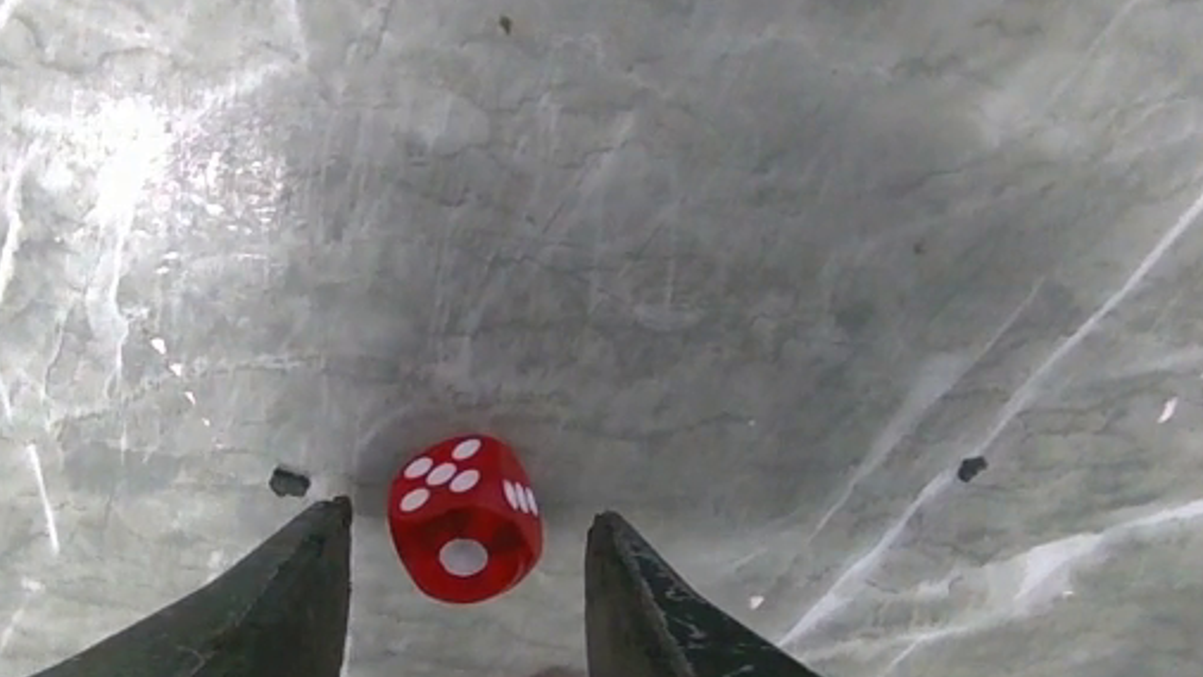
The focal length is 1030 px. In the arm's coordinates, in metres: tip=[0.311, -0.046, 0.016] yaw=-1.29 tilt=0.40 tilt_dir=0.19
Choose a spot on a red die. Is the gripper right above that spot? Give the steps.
Red die: at (457, 504)
Where the gripper would land: (466, 525)
Gap right in the picture: about -0.001 m
Gap up in the picture: about 0.007 m
Picture right, in the arm's axes = (cos(yaw), sin(yaw)) = (cos(-1.29), sin(-1.29)) = (0.277, -0.961)
Picture up, in the arm's axes = (-sin(yaw), cos(yaw)) = (0.961, 0.277)
Move = gap right * picture right + gap up * picture up = -0.001 * (0.277, -0.961) + 0.007 * (0.961, 0.277) = (0.006, 0.003) m
Goal = tip + move = (0.311, -0.046) + (0.006, 0.003) = (0.317, -0.043) m
Length of the move = sqrt(0.006^2 + 0.003^2) = 0.007 m
Lined up (within 0.02 m)? 0.007 < 0.02, so yes
